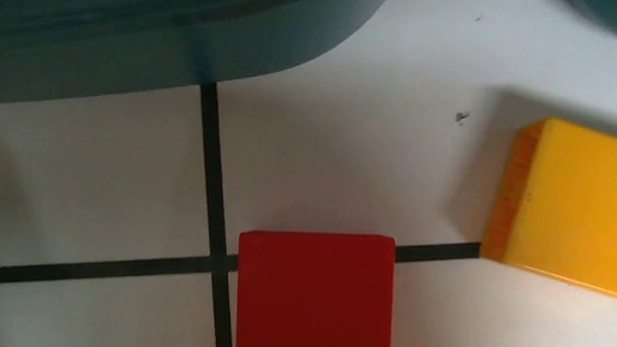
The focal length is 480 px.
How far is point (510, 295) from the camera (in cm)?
11.2
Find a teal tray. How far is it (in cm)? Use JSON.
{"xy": [151, 9], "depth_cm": 4.6}
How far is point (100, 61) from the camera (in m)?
0.073
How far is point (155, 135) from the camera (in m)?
0.109
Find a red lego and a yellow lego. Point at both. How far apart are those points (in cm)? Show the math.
Red lego: pixel (315, 321), depth ≈ 9.6 cm
Yellow lego: pixel (603, 213), depth ≈ 9.6 cm
Difference in the image plane ≈ 6.3 cm
Depth difference = 9.6 − 9.6 = 0.0 cm
Total distance = √(difference in the image plane² + depth difference²) = √(6.3² + 0.0²) = 6.3 cm
